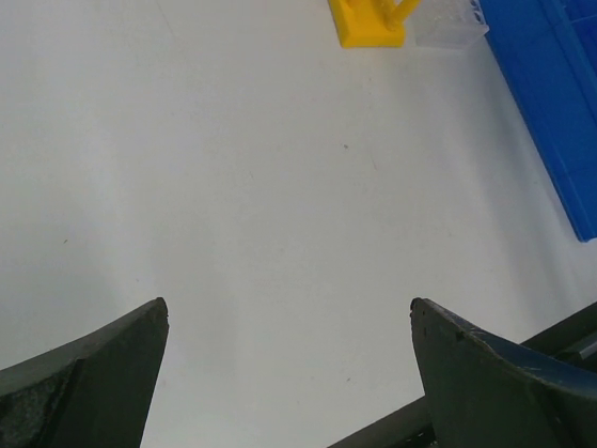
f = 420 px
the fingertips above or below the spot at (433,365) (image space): above
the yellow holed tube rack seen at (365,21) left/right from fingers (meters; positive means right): 0.078
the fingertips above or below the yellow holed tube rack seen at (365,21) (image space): below
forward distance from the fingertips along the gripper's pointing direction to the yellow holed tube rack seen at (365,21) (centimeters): 37.2
